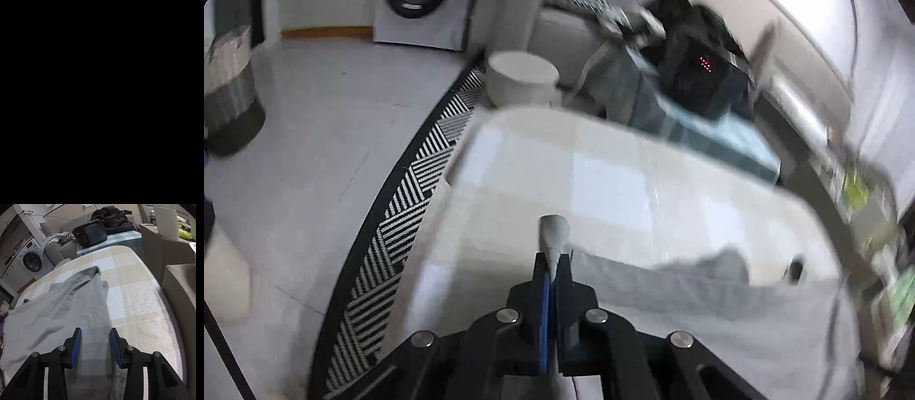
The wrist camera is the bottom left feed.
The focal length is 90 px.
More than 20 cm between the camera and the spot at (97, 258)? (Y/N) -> Y.
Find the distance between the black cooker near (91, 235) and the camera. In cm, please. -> 61.8 cm.
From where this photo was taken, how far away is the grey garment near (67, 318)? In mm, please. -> 188 mm.
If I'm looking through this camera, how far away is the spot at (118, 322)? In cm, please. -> 15.9 cm.
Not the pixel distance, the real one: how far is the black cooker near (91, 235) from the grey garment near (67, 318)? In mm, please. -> 725 mm.
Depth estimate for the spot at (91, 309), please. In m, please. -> 0.180 m.
